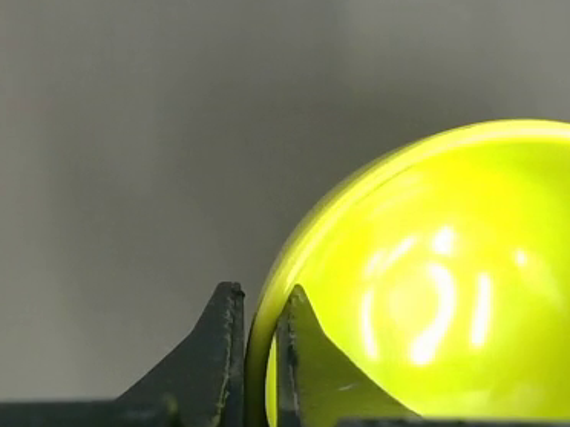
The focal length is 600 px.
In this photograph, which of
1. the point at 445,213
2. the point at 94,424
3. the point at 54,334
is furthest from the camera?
the point at 54,334

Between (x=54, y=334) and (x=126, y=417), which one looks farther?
(x=54, y=334)

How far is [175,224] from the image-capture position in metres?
0.187

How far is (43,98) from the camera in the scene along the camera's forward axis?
0.603ft

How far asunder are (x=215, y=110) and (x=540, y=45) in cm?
9.7

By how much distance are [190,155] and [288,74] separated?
0.039m

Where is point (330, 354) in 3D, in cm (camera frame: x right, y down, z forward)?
(0.7, 2.3, 9.7)

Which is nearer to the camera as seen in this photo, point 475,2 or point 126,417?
point 126,417

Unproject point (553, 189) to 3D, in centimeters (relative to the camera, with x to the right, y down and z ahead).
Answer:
(6.7, -0.6, 15.2)

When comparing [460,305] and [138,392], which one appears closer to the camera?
[138,392]

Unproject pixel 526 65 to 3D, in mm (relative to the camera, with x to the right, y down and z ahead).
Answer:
(71, -44, 178)

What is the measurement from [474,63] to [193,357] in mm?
128

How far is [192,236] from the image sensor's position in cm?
18.8

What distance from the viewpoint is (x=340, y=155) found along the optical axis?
0.601 feet

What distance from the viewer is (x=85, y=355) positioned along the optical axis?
19.4 cm

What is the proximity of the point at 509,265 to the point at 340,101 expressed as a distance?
68 millimetres

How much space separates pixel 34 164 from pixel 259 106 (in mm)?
74

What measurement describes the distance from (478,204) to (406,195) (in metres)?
0.022

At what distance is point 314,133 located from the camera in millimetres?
183

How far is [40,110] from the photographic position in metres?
0.184

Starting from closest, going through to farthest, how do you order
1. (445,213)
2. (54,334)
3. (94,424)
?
(94,424)
(445,213)
(54,334)

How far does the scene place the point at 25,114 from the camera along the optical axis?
0.605 feet

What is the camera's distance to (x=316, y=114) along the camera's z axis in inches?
7.15
